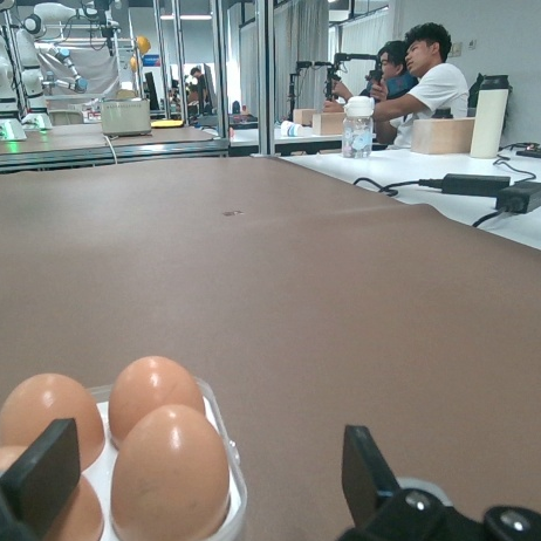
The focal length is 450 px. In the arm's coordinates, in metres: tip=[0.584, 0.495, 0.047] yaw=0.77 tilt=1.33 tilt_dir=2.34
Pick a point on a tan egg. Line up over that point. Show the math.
Tan egg: at (169, 480)
Where the gripper would land: (214, 447)
Gap right in the picture ≈ -0.012 m
Gap up in the picture ≈ -0.021 m
Picture right, in the arm's axes = (cos(yaw), sin(yaw)) = (cos(0.77), sin(0.77)) = (0.718, 0.696)
Picture up, in the arm's axes = (-sin(yaw), cos(yaw)) = (-0.696, 0.718)
Move = gap right × picture right + gap up × picture up = -0.012 × (0.718, 0.696) + (-0.021) × (-0.696, 0.718) = (0.006, -0.023) m
Goal = tip + move = (0.584, 0.495) + (0.006, -0.023) = (0.590, 0.472) m
Length of the move = √(0.006² + (-0.023)²) = 0.024 m
Lined up to begin with (within 0.02 m)? 0.024 ≥ 0.02, so no
